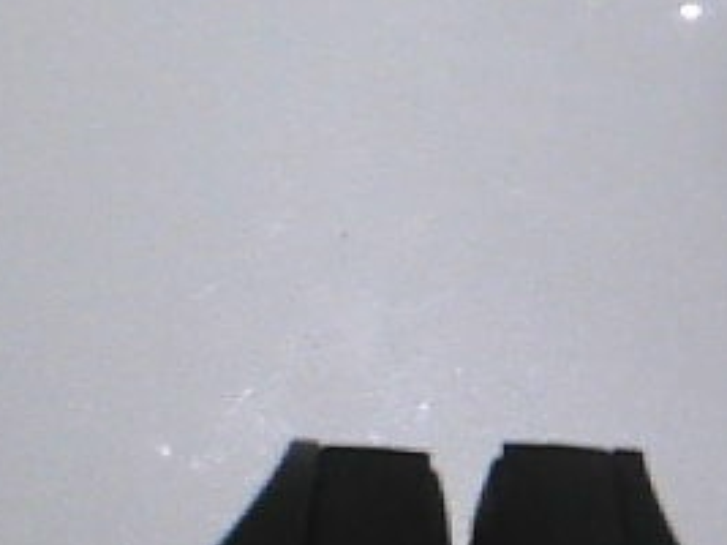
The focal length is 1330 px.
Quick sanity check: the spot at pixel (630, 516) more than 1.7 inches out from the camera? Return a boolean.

true

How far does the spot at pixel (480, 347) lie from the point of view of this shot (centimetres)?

39.6 centimetres

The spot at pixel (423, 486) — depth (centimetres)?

10.9 centimetres

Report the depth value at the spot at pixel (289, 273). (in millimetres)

419 millimetres

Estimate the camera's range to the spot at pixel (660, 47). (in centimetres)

49.2 centimetres

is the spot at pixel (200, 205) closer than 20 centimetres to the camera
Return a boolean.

false

